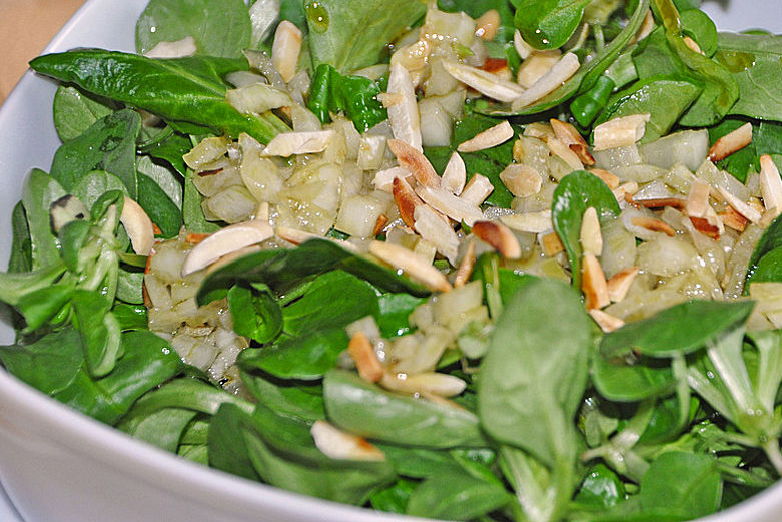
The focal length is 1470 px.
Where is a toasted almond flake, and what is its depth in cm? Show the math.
Position in the image: (225, 243)
Edge pixels: (180, 269), (268, 223)
Span in pixels = sqrt((268 - 180)^2 + (269 - 223)^2) = 99 px
Real span: about 1.9 cm
Depth = focal length * real span / span in pixels = 1470 * 1.9 / 99 = 28.2 cm
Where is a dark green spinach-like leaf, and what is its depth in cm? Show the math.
Position in the image: (160, 88)
Edge pixels: (32, 60), (276, 130)
Span in pixels = sqrt((276 - 32)^2 + (130 - 60)^2) = 254 px
Real span: about 5.2 cm
Depth = focal length * real span / span in pixels = 1470 * 5.2 / 254 = 30.1 cm
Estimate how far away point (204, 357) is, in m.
0.28
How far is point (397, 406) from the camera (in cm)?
24.4
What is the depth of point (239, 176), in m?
0.29
